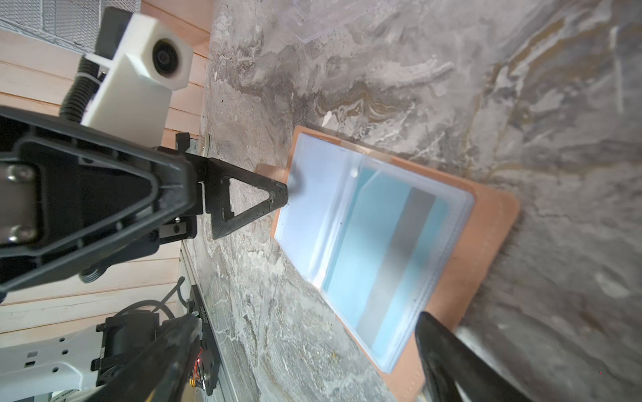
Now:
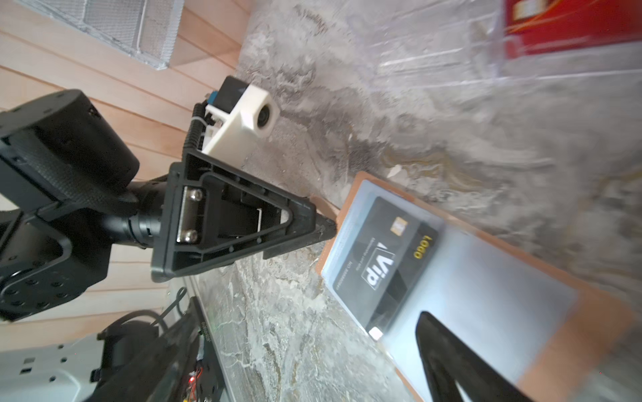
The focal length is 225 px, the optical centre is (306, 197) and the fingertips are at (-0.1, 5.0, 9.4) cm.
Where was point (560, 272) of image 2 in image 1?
[460, 180]
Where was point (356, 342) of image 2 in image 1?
[307, 297]
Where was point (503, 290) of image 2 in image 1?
[410, 215]
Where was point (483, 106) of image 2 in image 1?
[392, 25]
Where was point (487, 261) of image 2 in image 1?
[398, 188]
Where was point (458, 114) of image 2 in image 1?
[373, 42]
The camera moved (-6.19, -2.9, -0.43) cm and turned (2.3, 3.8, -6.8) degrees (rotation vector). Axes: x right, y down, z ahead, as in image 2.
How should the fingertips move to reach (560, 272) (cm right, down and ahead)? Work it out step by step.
In image 1: (460, 180)
Lens distortion: small
Without the rotation = (460, 180) rotated by (-2.3, -3.8, 6.8) degrees = (439, 206)
Shift in x = 439 - 560 = -121 px
Pixels from centre = 439 - 306 = 133 px
Depth = (focal length * move right - pixels from centre * move ahead) / shift = (225 * (-6.19) - 133 * (-0.43)) / (-121) = (-1392.75 - (-57.19)) / (-121) = -1335.56 / (-121) = 11.0 cm
Right of the camera ≈ 12.5 cm
Down from the camera ≈ 3.4 cm
From the fingertips = (right, down, depth) - fingertips = (12.5, 3.4, 11.0) - (-0.1, 5.0, 9.4) = (12.6, -1.6, 1.6) cm
If I closed now, would that point be between the fingertips? no
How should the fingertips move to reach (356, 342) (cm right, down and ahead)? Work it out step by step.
In image 1: (307, 297)
Lens distortion: small
Without the rotation = (307, 297) rotated by (-2.3, -3.8, 6.8) degrees = (279, 307)
Shift in x = 279 - 356 = -77 px
Pixels from centre = 279 - 306 = -27 px
Depth = (focal length * move right - pixels from centre * move ahead) / shift = (225 * (-6.19) - (-27) * (-0.43)) / (-77) = (-1392.75 - 11.61) / (-77) = -1404.36 / (-77) = 18.2 cm
Right of the camera ≈ 4.1 cm
Down from the camera ≈ 11.0 cm
From the fingertips = (right, down, depth) - fingertips = (4.1, 11.0, 18.2) - (-0.1, 5.0, 9.4) = (4.2, 6.0, 8.8) cm
If I closed now, would that point be between the fingertips? no
